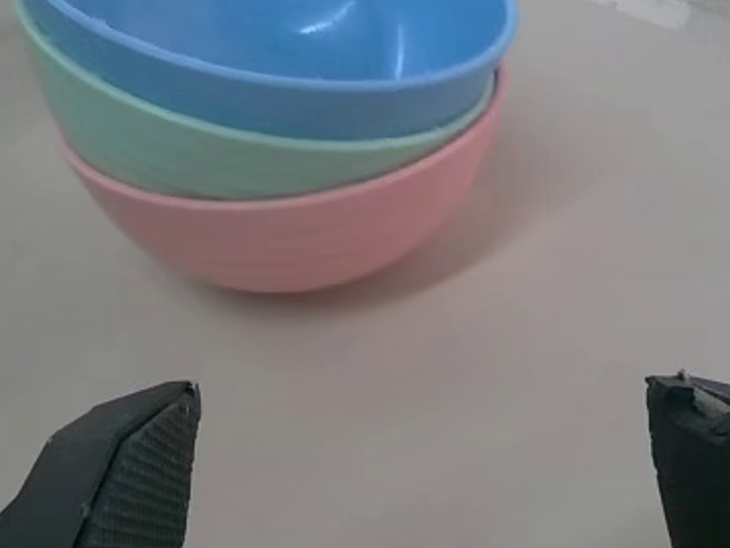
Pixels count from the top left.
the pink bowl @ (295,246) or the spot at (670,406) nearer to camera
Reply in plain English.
The spot at (670,406), by the look of it.
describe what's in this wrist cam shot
A blue bowl, a green bowl and a pink bowl are nested in a stack on a pale surface, with two dark gripper fingers open in the foreground.
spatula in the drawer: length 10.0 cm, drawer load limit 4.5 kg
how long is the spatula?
10.0 cm
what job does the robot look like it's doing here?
stacking or unstacking bowls
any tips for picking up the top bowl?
pinch the rim gently and lift straight up
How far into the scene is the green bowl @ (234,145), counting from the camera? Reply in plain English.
About 18.1 centimetres.
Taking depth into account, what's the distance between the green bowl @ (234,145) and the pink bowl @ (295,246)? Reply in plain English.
Straight line: 3.3 centimetres.
